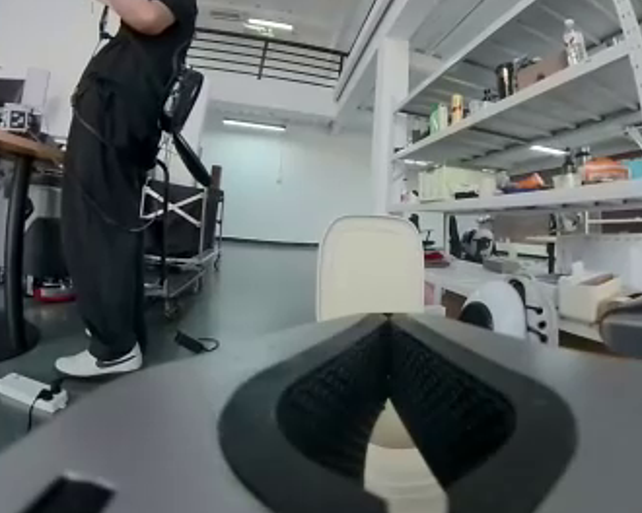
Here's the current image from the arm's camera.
1. Compare the point at column 355, row 76 with the point at column 164, row 331: which one is closer to the camera?
point at column 164, row 331
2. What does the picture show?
A workshop-like room with a person in dark clothes standing at the left, a pale chair in the middle and cluttered white shelves on the right.
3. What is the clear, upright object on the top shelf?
A plastic bottle
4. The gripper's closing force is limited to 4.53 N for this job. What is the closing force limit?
4.53 N
5. What's the depth of the point at column 427, row 72 in this frame in centimeters? Number only.
252
6. Give me the depth of the point at column 370, row 267. (in centimeters) Number only.
49
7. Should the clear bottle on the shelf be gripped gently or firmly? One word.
Gently
